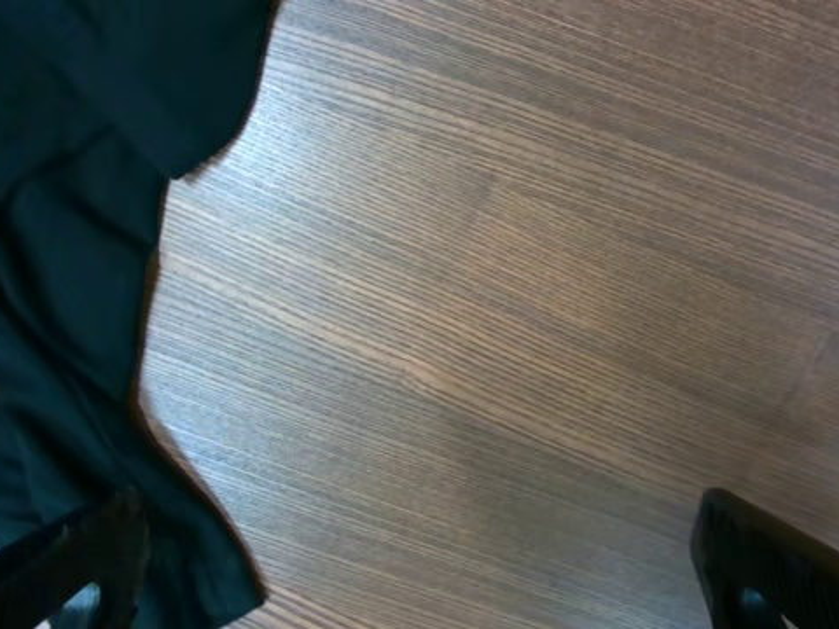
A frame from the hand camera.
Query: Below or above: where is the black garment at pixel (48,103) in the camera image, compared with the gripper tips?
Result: above
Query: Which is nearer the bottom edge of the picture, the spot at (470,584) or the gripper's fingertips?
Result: the spot at (470,584)
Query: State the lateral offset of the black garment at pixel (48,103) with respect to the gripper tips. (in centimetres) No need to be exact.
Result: left 16cm
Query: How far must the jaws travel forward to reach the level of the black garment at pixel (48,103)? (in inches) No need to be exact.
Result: 7in
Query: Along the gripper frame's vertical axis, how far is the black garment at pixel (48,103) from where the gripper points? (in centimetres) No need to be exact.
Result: up 5cm
